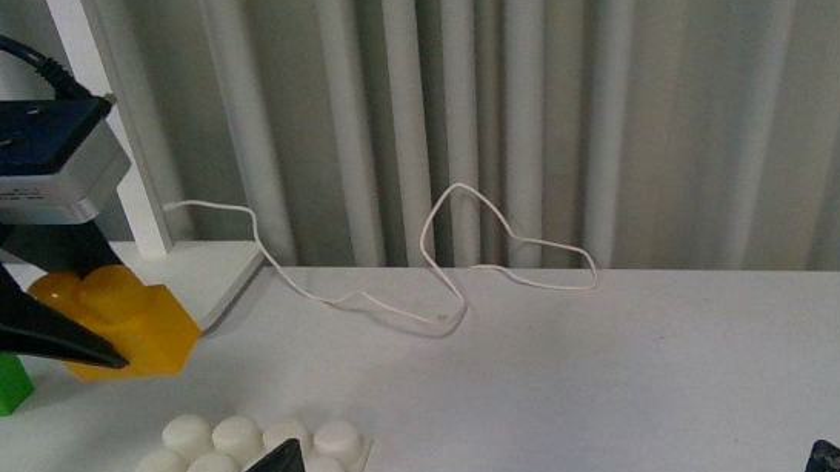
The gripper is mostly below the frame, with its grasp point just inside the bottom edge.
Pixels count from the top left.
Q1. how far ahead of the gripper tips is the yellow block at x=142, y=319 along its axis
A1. Around 157 mm.

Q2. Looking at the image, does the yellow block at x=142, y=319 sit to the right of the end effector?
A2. No.

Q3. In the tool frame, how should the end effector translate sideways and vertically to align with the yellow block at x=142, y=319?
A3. Left by 164 mm; down by 66 mm.

